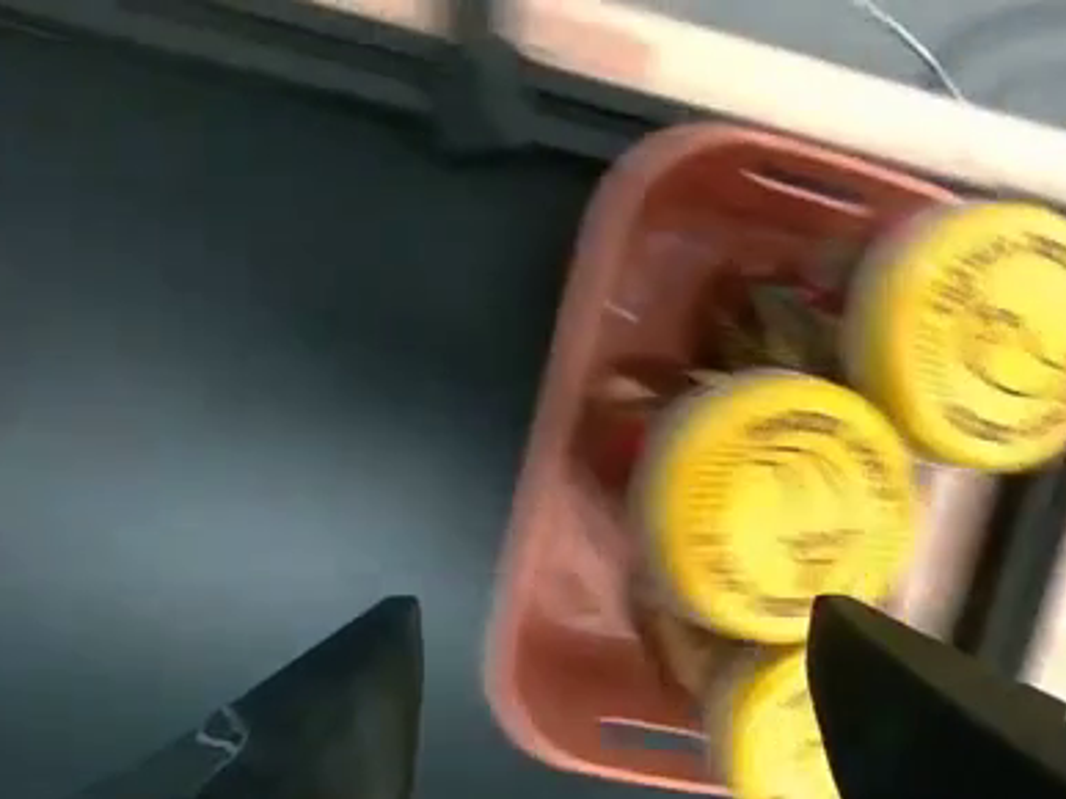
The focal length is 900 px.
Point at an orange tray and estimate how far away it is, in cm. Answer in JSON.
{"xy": [725, 196], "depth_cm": 22.4}
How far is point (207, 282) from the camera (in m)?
0.245
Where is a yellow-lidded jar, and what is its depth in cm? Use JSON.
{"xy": [987, 320], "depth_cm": 16.3}
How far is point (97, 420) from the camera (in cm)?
24.8
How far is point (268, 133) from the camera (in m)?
0.240
